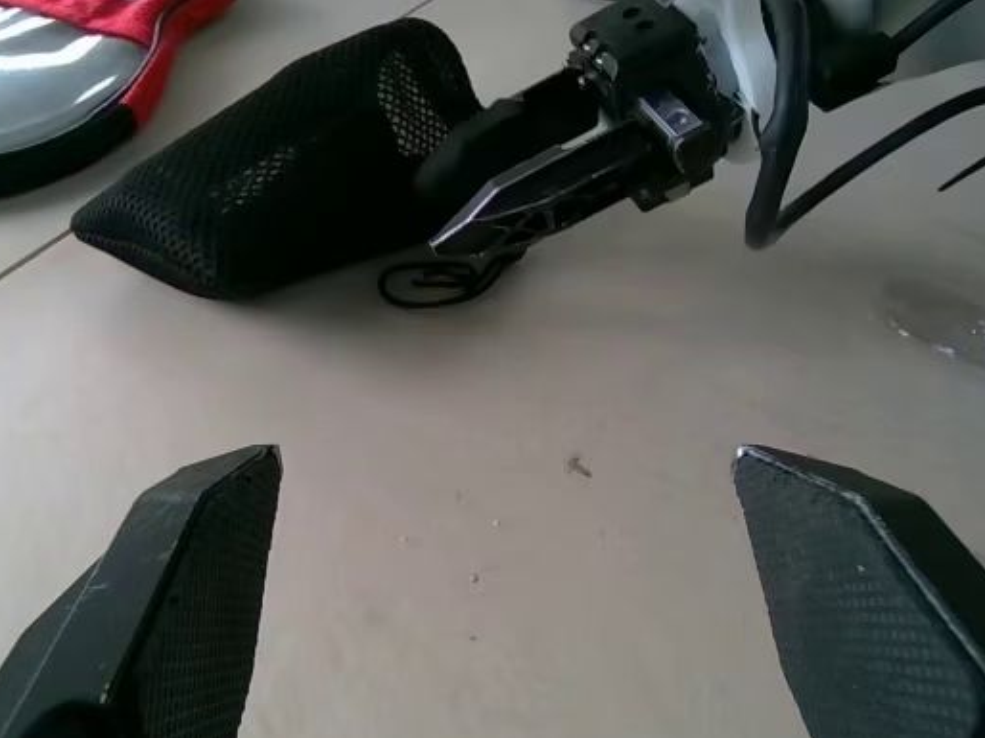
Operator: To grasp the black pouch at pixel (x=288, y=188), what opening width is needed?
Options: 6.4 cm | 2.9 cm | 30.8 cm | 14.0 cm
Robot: 6.4 cm
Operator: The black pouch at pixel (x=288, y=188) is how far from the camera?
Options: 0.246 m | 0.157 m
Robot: 0.246 m
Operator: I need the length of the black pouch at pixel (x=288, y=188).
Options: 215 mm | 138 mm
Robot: 138 mm
